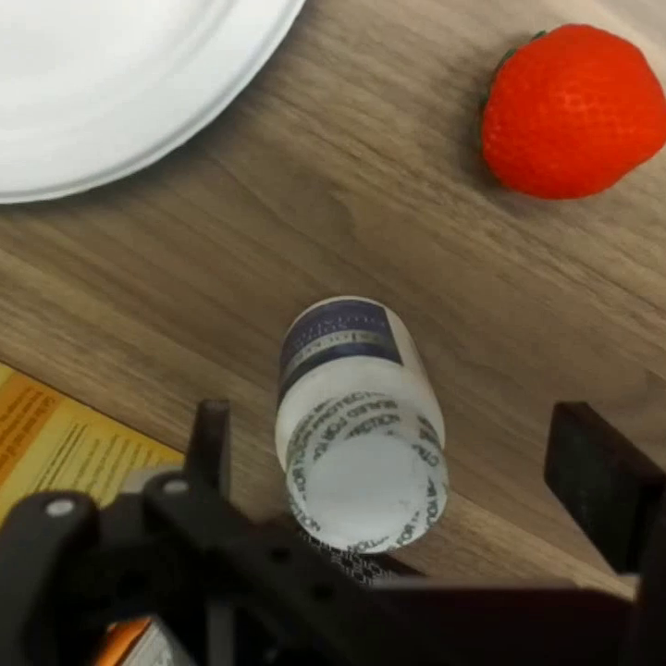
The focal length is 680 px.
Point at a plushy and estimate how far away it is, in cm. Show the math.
Pixel: (574, 114)
Edge pixels: (526, 44), (610, 186)
Apparent size = sqrt((610 - 526)^2 + (186 - 44)^2) = 165 px
Physical size: about 4.3 cm
Distance from the camera = focal length * physical size / apparent size = 680 * 4.3 / 165 = 17.7 cm
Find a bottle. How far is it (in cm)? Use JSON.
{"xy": [363, 425], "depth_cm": 16.2}
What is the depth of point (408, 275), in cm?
23.0
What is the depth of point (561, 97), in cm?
16.9
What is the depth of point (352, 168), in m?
0.218
